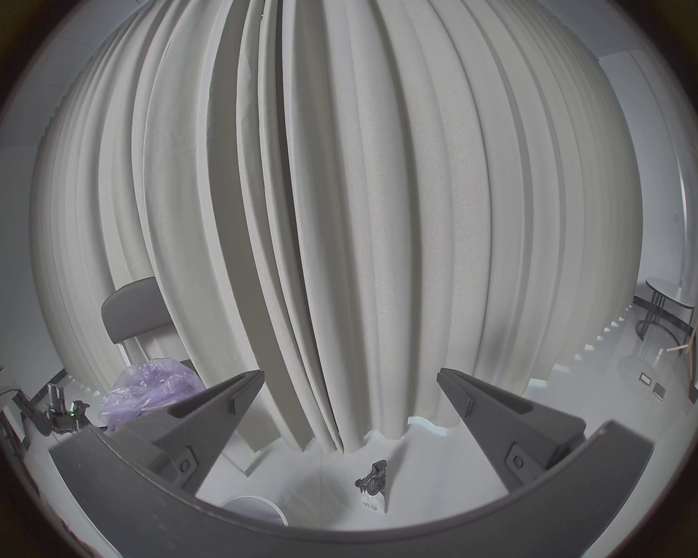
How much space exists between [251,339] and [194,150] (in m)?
0.55

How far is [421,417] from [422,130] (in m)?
1.05

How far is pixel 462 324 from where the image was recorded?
47.7 centimetres

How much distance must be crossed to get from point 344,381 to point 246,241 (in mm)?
449

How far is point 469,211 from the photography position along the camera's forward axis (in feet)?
1.27

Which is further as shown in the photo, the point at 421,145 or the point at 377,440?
the point at 377,440

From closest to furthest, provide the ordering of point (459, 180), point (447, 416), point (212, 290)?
point (459, 180) → point (212, 290) → point (447, 416)

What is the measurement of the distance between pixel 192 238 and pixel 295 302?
351 millimetres

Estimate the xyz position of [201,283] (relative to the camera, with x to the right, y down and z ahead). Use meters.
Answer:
(-0.417, 0.013, 0.451)

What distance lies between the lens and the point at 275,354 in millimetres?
514

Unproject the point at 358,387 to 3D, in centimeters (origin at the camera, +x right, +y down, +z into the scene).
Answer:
(3.2, 35.4, 56.9)

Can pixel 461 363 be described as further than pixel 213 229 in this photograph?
Yes

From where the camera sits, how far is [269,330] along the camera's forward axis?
0.49m

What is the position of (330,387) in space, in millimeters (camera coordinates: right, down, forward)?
(-51, 296, 474)

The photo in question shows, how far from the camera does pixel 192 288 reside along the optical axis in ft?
1.43

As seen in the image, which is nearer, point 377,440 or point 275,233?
point 275,233

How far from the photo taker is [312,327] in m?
0.45

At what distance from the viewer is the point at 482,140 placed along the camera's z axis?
31.9cm

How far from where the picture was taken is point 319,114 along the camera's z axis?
34.9 centimetres

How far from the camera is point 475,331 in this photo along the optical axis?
467 mm

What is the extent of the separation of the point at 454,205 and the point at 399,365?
0.46 m

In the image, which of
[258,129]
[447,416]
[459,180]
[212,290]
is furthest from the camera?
[447,416]

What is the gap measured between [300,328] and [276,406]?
0.34 meters
